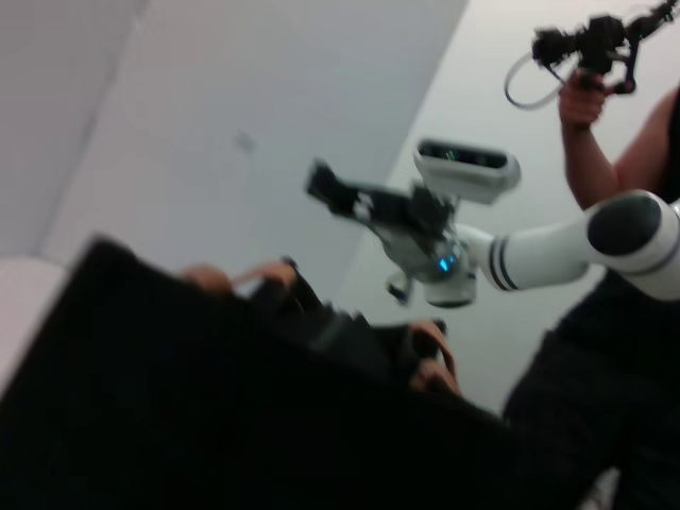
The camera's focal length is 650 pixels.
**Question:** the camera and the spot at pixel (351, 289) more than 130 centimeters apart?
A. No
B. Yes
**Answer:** B

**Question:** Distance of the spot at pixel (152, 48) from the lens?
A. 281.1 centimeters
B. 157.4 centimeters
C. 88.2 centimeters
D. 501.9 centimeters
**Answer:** C

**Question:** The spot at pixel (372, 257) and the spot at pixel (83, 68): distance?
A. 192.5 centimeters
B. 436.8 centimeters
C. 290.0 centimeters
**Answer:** A

